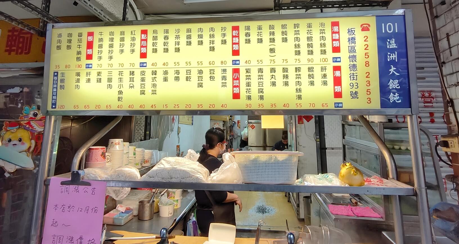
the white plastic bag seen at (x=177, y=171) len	1.4 feet
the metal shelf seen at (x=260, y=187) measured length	7.2 feet
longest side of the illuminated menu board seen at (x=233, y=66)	7.7 feet
